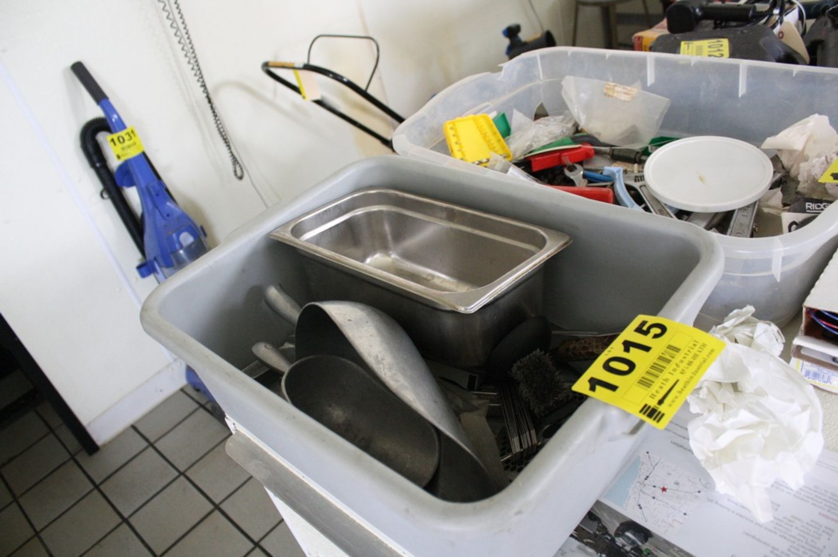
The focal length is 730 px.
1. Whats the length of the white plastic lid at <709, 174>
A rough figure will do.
17 centimetres
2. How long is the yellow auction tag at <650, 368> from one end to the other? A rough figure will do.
13 centimetres
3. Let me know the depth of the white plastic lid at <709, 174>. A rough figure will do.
98 centimetres
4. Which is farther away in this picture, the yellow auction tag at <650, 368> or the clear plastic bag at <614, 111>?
the clear plastic bag
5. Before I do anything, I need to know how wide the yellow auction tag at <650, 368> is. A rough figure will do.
9 centimetres
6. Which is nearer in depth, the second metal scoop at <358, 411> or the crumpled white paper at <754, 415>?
the crumpled white paper
